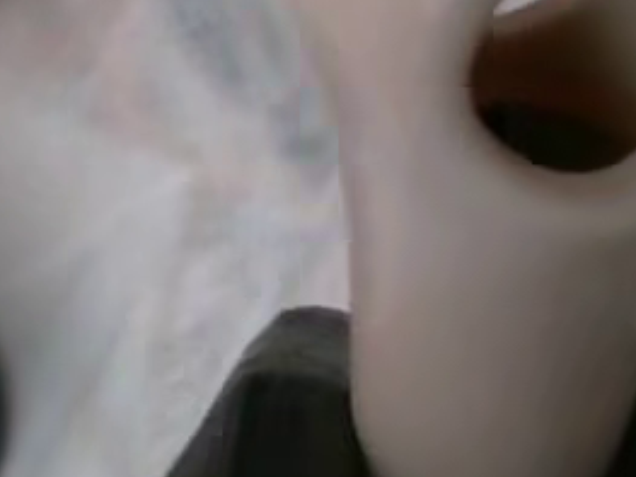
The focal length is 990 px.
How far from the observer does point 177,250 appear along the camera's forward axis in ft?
2.558

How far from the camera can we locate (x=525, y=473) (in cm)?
6.6

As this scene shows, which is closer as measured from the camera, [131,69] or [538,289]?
[538,289]

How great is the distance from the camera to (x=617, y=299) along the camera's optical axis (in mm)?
59

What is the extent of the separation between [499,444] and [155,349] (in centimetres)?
72.1

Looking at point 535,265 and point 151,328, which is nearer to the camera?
point 535,265

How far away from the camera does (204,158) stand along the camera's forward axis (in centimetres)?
78.8

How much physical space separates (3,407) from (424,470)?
78.3 cm

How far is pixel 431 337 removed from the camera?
0.199 feet

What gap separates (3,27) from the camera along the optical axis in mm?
873

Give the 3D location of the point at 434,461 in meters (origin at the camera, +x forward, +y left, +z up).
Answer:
(0.066, -0.008, -0.015)

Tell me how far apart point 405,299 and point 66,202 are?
79.4 centimetres

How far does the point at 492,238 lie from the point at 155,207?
2.466ft

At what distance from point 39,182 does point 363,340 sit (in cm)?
80.9

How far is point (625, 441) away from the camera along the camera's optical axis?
7.2cm

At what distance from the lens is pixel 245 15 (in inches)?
31.59

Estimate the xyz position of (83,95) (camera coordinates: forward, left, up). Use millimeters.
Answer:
(839, 194, 118)

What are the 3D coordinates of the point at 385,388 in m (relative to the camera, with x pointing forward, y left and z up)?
(0.065, -0.005, -0.010)

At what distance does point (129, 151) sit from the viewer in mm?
815
